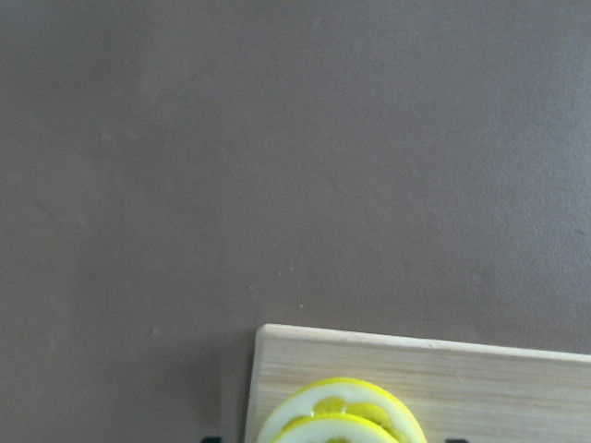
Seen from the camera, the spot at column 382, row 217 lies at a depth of 18.5cm.
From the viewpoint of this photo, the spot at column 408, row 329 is 17.6cm away.
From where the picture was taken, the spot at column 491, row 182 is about 18.7cm away.
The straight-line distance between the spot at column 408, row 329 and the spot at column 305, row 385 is 4.9cm.
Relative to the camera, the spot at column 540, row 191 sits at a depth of 18.6cm.
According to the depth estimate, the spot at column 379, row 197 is 18.7cm from the camera.
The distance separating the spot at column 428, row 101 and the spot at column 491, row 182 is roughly 4.6cm.
